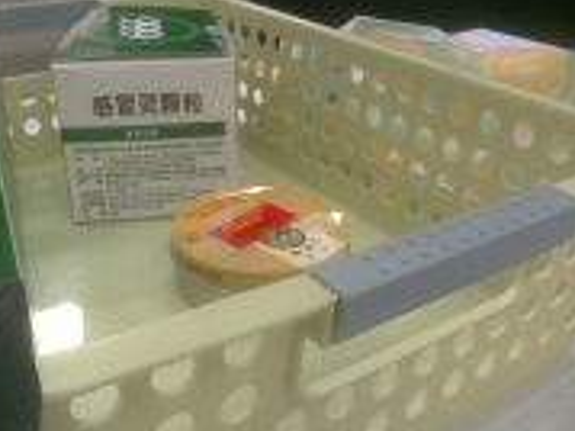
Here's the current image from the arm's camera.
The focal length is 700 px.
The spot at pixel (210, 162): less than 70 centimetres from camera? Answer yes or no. Yes.
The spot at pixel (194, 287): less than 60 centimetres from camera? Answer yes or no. Yes.
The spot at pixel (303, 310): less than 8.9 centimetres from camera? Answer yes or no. No.
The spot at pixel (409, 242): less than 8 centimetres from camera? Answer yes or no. No.
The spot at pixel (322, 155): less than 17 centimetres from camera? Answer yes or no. No.
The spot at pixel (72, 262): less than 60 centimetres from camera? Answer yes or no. Yes.
